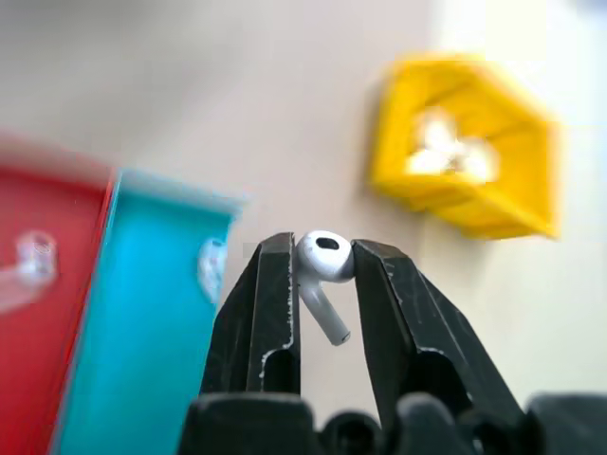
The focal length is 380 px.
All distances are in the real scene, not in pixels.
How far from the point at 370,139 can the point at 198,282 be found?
0.618 feet

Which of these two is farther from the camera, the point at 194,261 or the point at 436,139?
the point at 436,139

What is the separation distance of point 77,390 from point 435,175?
257 millimetres

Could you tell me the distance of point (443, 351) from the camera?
0.199ft

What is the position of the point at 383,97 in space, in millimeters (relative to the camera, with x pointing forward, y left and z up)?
(336, -76, 117)

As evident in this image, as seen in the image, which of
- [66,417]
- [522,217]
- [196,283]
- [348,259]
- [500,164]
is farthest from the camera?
[500,164]

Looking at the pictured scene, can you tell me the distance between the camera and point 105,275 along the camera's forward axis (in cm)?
19.8

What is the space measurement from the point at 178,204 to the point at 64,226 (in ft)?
0.196

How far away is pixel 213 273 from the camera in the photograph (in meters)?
0.228

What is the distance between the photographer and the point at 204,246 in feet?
0.750

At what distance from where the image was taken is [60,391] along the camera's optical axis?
0.181 m

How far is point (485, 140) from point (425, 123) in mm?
92

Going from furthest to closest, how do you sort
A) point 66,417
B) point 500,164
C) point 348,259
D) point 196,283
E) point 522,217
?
point 500,164, point 522,217, point 196,283, point 66,417, point 348,259

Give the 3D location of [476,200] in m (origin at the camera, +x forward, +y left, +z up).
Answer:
(0.291, -0.138, 0.021)

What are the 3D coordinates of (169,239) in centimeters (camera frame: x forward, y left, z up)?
(21.9, 7.5, -0.7)

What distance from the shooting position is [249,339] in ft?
0.203

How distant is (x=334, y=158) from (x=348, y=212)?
44 mm

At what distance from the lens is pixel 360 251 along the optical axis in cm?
9.4

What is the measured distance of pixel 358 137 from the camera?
31.5 centimetres

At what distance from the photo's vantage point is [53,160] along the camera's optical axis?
0.197 meters

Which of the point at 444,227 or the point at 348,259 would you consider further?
the point at 444,227

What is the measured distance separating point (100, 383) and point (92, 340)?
0.022 m

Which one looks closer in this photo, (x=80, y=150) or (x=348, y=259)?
(x=348, y=259)
